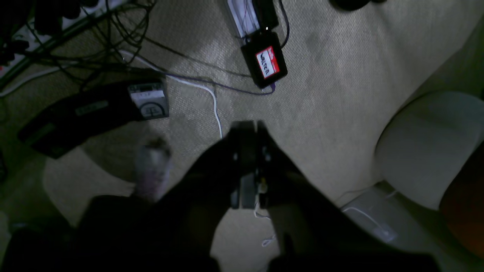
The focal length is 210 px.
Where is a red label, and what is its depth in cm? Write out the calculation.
Pixel: (264, 60)
Endpoints: (263, 50), (272, 74)
Size in the image = √((272 − 263)² + (74 − 50)²) = 26 px
Real size ≈ 7.3 cm
Distance = focal length × real size ÷ size in the image = 210 × 7.3 ÷ 26 = 59.0 cm
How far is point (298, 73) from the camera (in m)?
0.741
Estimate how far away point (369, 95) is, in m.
0.917
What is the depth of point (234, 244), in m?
1.261
